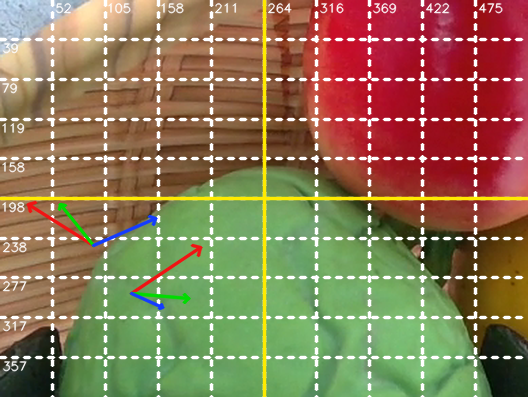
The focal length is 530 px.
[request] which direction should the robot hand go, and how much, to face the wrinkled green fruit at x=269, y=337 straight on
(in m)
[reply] Left 0.001 m / up 0.022 m
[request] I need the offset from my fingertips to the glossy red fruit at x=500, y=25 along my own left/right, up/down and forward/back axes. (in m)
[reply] Right 0.028 m / up 0.059 m / back 0.002 m
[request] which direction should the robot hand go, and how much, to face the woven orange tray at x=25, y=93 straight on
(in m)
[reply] Left 0.037 m / up 0.048 m
